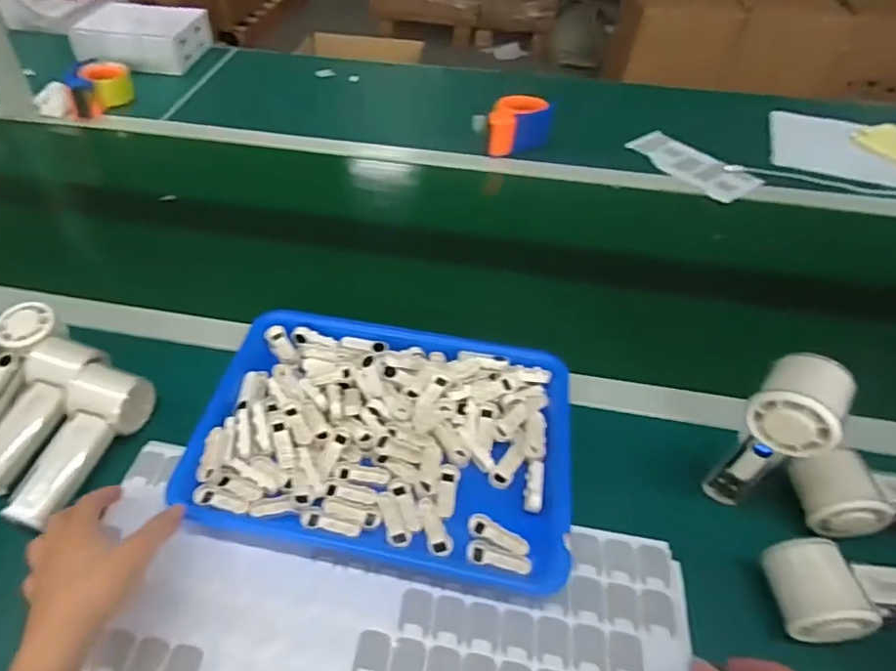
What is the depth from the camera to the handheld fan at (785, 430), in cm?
46.3
